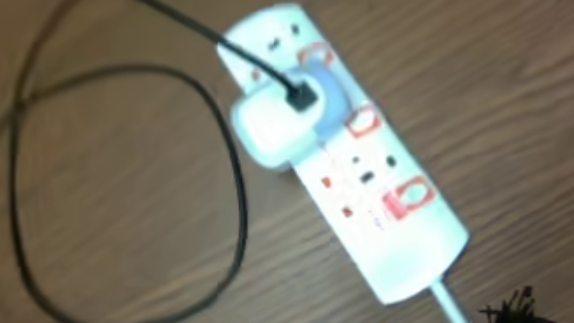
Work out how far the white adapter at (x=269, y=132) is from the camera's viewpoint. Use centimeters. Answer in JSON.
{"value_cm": 34.3}
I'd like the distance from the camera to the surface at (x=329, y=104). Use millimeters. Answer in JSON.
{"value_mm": 339}
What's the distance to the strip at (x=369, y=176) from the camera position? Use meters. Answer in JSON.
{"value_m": 0.358}
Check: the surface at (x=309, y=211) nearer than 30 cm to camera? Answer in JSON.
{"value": false}
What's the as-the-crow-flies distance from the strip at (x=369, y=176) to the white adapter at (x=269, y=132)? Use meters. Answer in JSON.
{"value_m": 0.067}
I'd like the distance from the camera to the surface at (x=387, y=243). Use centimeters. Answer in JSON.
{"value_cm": 34.9}
